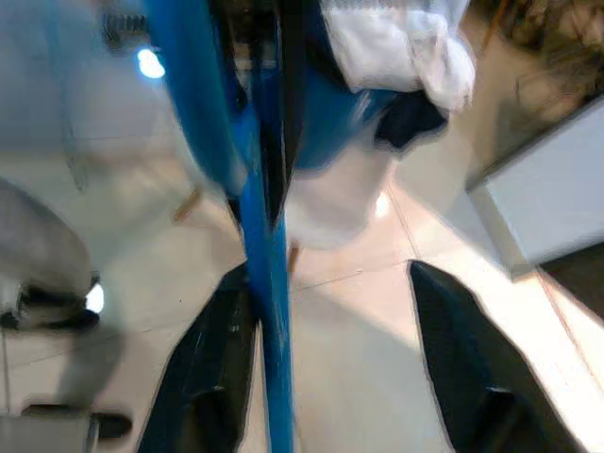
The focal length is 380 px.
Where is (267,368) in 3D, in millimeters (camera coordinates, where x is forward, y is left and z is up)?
(110, 9, -42)

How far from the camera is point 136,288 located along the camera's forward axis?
927 millimetres

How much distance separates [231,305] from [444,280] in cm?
5.3

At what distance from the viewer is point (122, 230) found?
0.967 metres

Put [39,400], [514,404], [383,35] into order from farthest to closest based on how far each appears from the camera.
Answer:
[39,400] > [383,35] > [514,404]

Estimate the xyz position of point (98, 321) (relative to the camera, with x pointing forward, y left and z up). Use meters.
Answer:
(0.877, 0.464, -0.230)

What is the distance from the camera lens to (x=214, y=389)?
2.71 inches

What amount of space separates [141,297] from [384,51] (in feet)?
2.530

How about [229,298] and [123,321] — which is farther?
[123,321]

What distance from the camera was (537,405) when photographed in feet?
0.215

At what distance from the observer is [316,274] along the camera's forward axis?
107.8 cm

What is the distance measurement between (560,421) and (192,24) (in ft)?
0.285

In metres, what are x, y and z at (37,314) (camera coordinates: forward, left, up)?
(0.627, 0.431, -0.154)

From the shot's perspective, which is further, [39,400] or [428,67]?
[39,400]

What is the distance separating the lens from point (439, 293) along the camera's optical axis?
91 millimetres

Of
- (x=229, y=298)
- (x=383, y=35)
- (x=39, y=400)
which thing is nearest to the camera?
(x=229, y=298)

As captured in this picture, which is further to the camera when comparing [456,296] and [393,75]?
[393,75]

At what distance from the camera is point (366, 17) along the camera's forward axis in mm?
474

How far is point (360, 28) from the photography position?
1.554 feet

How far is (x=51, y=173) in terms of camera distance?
3.159 feet

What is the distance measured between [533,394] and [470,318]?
1.8 centimetres

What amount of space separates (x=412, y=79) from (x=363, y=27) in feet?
0.297
